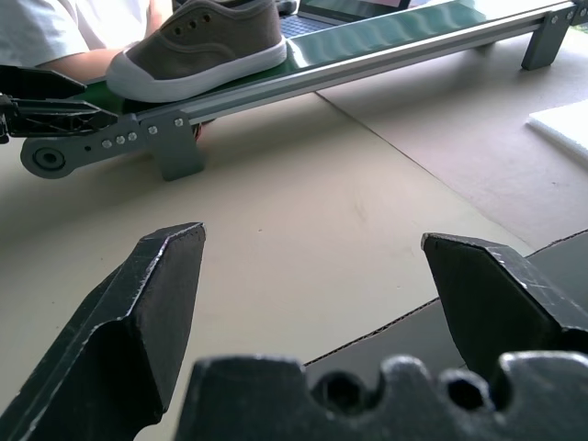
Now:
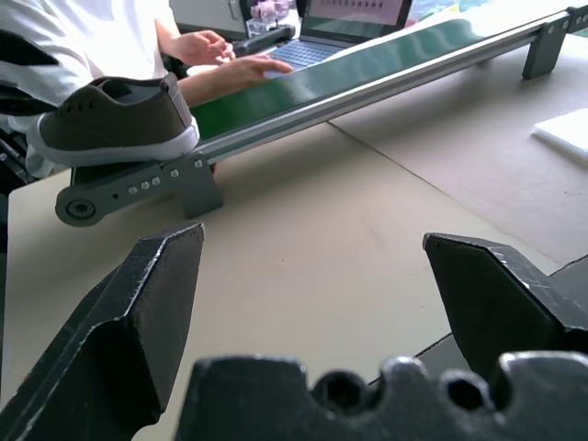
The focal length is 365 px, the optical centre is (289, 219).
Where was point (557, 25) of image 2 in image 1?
[561, 15]
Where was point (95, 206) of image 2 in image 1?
[64, 157]
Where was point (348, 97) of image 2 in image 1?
[343, 67]
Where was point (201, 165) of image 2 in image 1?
[182, 125]
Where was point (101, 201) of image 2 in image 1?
[72, 152]
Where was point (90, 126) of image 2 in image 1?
moved
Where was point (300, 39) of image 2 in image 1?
[299, 16]
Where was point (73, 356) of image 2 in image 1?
on the gripper
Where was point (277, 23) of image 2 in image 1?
out of view
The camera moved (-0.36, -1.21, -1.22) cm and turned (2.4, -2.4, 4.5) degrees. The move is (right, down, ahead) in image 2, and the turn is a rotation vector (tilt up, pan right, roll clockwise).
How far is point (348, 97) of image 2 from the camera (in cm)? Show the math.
Same point in image 1: (343, 67)
Lens distortion: small
With the camera's turn undone = (343, 67) rotated by (-2.4, 2.4, -4.5) degrees = (346, 79)
Shift in y = 79 - 97 = -18 px
Pixels from centre = 79 - 219 = -140 px
Depth = (focal length * move down - pixels from centre * move ahead) / shift = (365 * (-1.21) - (-140) * (-1.22)) / (-18) = (-441.65 - 170.8) / (-18) = -612.45 / (-18) = 34.0 cm
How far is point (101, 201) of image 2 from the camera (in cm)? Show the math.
Same point in image 1: (72, 152)
Lens distortion: small
With the camera's turn undone = (72, 152) rotated by (-2.4, 2.4, -4.5) degrees = (90, 185)
Shift in y = 185 - 201 = -16 px
Pixels from centre = 185 - 219 = -34 px
Depth = (focal length * move down - pixels from centre * move ahead) / shift = (365 * (-1.21) - (-34) * (-1.22)) / (-16) = (-441.65 - 41.48) / (-16) = -483.13 / (-16) = 30.2 cm
